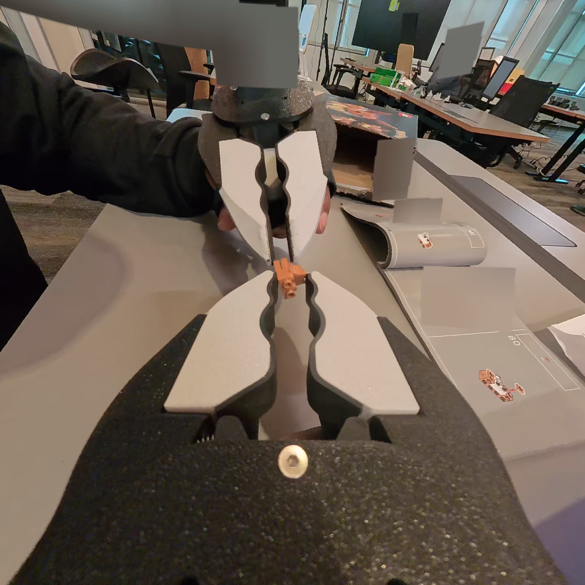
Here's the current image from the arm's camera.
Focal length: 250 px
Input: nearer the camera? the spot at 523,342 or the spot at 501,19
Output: the spot at 523,342
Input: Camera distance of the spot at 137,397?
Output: roughly 6.5 cm
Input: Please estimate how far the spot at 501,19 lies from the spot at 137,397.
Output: roughly 856.2 cm
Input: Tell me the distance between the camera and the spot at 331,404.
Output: roughly 7.0 cm
